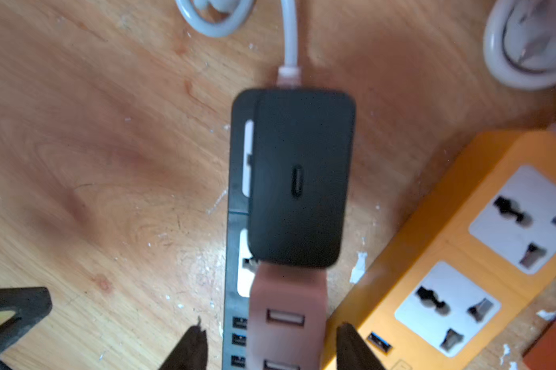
Is the black adapter at column 299, row 176 left or right of the gripper, and by how much?
Answer: Looks like 1.1 centimeters right.
Can you tell how far the black adapter at column 299, row 176 is from the camera?
Answer: 10.4 centimeters from the camera.
In the wrist cam, what up/down offset separates the end effector's pointing axis from the black adapter at column 299, row 176?
Answer: That's 4.5 centimeters up, gripper frame.
